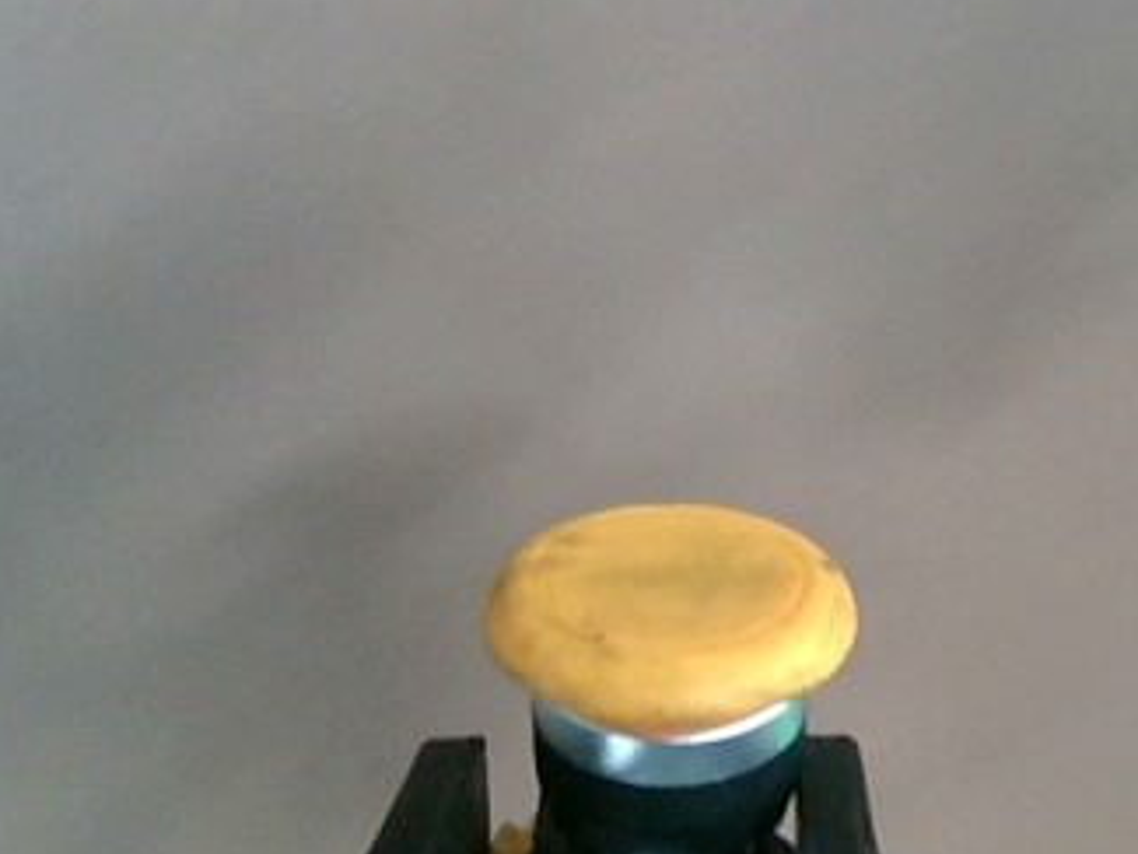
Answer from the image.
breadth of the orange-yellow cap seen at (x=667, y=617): 0.039 m
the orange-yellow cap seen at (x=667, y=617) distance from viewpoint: 0.137 m
